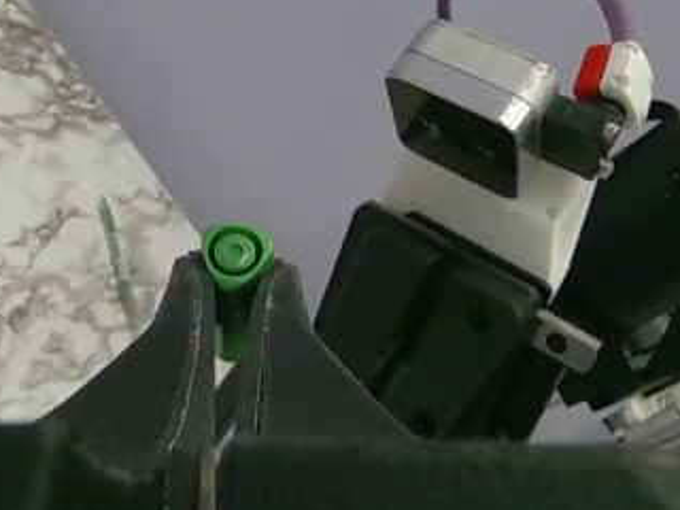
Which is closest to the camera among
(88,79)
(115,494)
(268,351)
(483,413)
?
(115,494)

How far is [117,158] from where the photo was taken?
0.823 meters

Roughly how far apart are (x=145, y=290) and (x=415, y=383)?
1.825 ft

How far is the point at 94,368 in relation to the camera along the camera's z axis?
646 mm

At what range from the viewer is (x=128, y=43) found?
2.887 feet

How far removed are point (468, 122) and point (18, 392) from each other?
0.453 meters

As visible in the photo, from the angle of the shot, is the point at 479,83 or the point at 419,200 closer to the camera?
the point at 479,83

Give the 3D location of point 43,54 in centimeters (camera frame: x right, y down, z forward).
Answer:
(-29.9, -20.2, 80.5)

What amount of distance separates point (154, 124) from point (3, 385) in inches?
16.29

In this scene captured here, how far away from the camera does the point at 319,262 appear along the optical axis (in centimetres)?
92.1

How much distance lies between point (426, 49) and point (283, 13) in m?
0.648

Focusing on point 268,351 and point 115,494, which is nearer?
point 115,494

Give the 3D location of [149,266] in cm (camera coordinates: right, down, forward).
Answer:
(-17.9, 1.1, 77.5)

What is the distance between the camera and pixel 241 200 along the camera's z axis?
2.998 ft

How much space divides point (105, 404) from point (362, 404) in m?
0.025

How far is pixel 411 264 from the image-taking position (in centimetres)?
23.6

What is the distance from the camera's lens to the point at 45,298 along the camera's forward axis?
64.0cm

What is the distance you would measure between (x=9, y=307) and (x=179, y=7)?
40.0 cm

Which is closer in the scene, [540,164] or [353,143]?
[540,164]

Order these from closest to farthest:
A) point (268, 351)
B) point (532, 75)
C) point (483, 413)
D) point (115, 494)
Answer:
1. point (115, 494)
2. point (268, 351)
3. point (532, 75)
4. point (483, 413)

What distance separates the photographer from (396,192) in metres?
0.260

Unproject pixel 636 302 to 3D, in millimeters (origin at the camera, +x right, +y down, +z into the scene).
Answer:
(102, 16, 298)

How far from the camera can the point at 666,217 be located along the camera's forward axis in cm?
28.3
